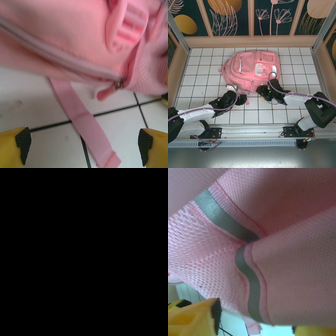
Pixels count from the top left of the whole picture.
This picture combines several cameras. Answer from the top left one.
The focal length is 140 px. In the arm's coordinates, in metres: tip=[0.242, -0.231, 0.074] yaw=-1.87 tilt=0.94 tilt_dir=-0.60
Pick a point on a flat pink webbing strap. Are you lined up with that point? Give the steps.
Flat pink webbing strap: pixel (76, 115)
Spot straight below the gripper: (61, 139)
Offset right in the image ≈ 0.017 m
Offset up in the image ≈ 0.027 m
Image right, in the arm's axes = (cos(yaw), sin(yaw)) = (cos(-1.87), sin(-1.87)) = (-0.295, -0.956)
Image up, in the arm's axes = (-sin(yaw), cos(yaw)) = (0.956, -0.295)
Move = offset right × image right + offset up × image up = 0.017 × (-0.295, -0.956) + 0.027 × (0.956, -0.295) = (0.021, -0.024) m
Target = tip + move = (0.242, -0.231) + (0.021, -0.024) = (0.263, -0.255) m
Length of the move = √(0.021² + (-0.024)²) = 0.032 m
Lined up (within 0.02 m)? 0.032 ≥ 0.02, so no
